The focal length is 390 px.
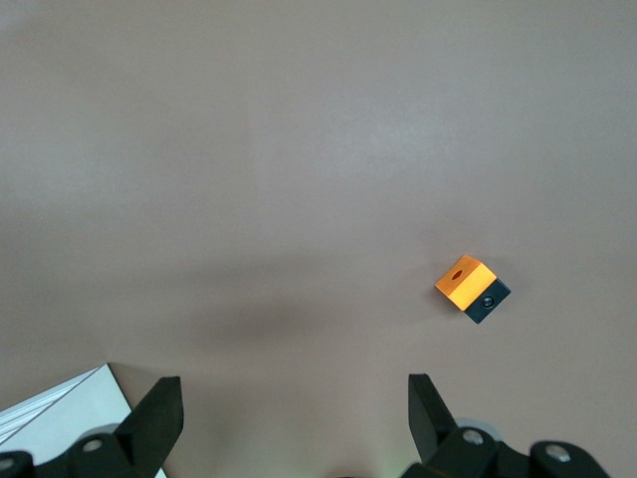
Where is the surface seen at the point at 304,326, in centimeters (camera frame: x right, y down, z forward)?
(-2.9, 14.7, 66.1)

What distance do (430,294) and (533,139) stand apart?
298 millimetres

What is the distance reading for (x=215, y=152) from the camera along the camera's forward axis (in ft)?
2.055

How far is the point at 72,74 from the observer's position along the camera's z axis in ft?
2.018

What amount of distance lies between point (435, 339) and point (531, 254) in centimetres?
21.3

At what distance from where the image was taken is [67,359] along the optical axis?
679 mm

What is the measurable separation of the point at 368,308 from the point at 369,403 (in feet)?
0.575

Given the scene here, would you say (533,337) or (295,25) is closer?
(295,25)

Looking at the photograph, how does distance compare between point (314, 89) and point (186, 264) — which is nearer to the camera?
point (314, 89)

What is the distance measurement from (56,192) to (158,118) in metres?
0.218

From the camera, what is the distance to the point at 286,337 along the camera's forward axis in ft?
2.179

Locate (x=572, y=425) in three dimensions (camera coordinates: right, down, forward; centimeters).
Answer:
(44.4, 32.7, 67.3)

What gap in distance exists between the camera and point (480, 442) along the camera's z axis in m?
0.101

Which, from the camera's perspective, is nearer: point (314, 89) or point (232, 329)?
point (314, 89)

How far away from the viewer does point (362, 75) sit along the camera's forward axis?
0.604 metres

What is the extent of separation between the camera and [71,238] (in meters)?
0.650

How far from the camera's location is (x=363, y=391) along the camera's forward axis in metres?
0.675

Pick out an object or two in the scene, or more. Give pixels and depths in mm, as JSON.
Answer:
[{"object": "cabinet", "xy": [50, 423], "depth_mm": 523}, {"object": "orange square block", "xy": [472, 287], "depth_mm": 568}]
